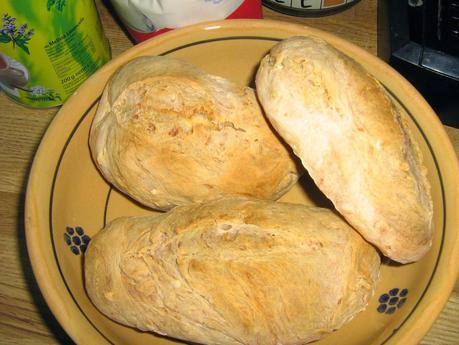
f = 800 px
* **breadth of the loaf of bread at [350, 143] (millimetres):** 83
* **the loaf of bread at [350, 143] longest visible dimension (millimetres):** 195
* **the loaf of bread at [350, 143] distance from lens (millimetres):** 604
